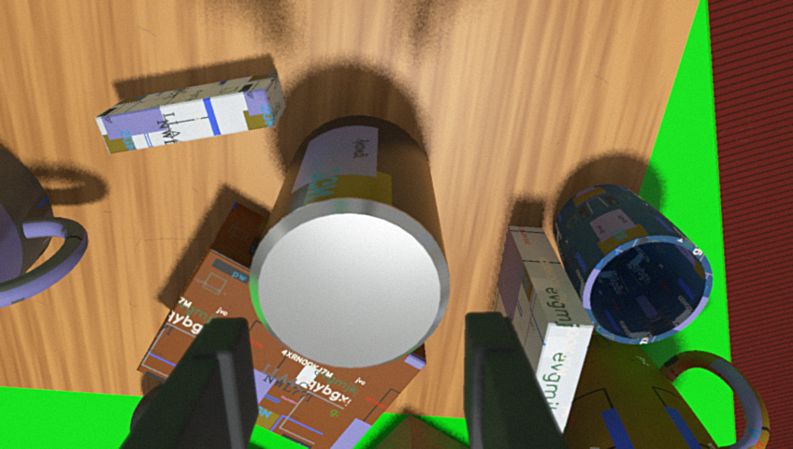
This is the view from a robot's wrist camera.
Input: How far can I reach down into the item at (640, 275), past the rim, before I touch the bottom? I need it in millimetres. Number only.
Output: 64
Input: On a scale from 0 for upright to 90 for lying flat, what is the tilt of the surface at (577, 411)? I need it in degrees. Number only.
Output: 3
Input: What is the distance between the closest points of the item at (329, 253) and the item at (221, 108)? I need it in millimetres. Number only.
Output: 17
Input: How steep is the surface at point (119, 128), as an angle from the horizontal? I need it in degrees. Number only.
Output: 0
